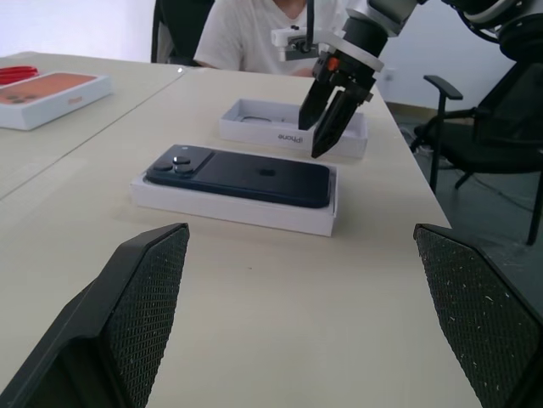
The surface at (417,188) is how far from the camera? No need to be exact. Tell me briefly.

Its depth is about 34 cm.

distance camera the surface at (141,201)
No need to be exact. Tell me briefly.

About 29 cm.

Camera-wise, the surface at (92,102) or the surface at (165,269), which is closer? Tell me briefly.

That's the surface at (165,269).

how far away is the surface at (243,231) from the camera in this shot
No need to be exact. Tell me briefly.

About 27 cm from the camera.

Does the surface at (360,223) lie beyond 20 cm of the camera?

Yep.

